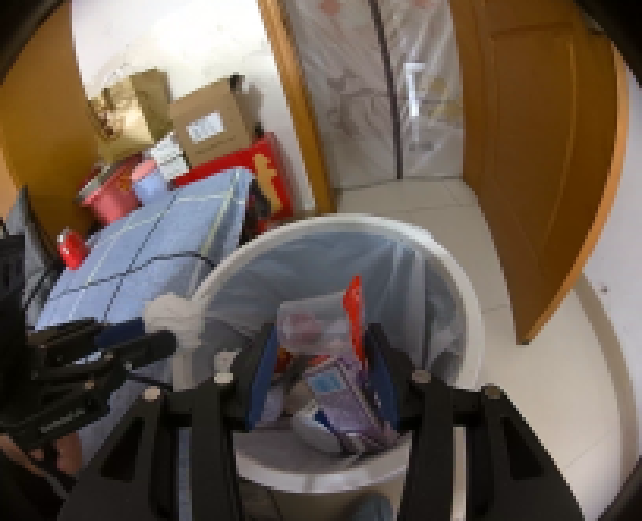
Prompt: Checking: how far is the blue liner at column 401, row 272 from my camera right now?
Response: Around 22.6 cm

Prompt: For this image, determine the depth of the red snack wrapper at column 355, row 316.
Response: Around 9.9 cm

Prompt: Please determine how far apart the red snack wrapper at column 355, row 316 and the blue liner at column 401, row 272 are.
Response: Around 14.3 cm

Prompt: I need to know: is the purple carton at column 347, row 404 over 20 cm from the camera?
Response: Nope

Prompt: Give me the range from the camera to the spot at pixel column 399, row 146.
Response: Around 112.6 cm

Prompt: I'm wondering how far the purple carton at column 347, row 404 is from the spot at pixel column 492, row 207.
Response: Around 103.4 cm

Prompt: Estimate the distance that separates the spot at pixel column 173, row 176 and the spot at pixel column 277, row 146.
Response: Around 42.0 cm

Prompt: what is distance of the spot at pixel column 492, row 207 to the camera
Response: Around 81.6 cm

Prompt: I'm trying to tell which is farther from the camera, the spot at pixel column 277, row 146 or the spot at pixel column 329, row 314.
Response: The spot at pixel column 277, row 146

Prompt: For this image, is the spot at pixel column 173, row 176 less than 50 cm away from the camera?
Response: Nope

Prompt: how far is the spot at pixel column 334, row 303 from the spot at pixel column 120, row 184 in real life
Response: Around 108.8 cm

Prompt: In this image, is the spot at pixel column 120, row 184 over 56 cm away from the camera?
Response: Yep

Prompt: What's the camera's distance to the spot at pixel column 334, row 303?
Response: Around 11.5 cm

